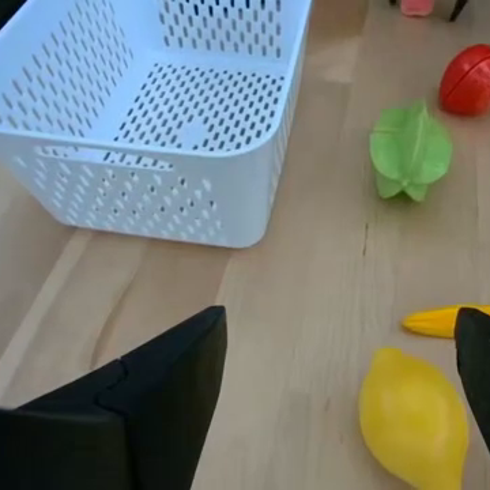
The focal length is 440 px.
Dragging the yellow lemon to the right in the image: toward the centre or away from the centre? away from the centre
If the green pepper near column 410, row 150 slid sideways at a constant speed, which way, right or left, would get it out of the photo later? left
